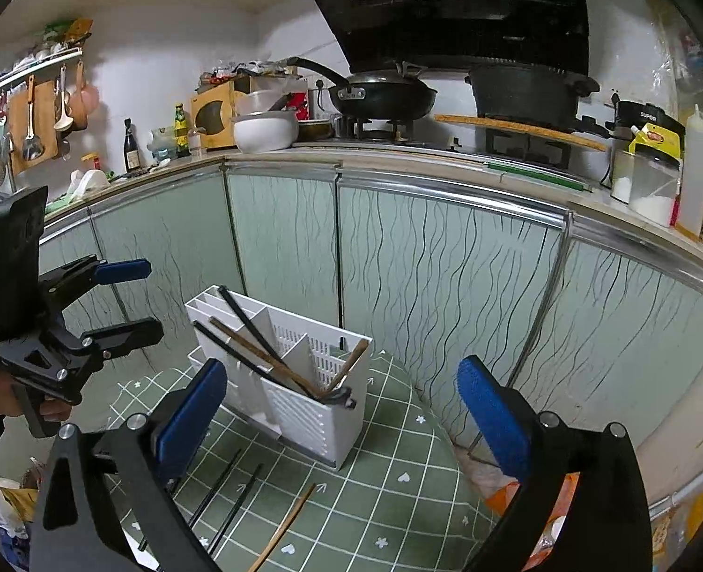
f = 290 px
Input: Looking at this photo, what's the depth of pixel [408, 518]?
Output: 26.3 centimetres
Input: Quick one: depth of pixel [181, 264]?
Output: 77.9 centimetres
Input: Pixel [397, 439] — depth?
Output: 37.0 centimetres
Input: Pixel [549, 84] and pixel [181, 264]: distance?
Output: 109.3 centimetres
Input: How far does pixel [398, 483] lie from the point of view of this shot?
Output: 30.8 centimetres
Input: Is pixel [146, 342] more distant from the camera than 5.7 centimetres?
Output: yes
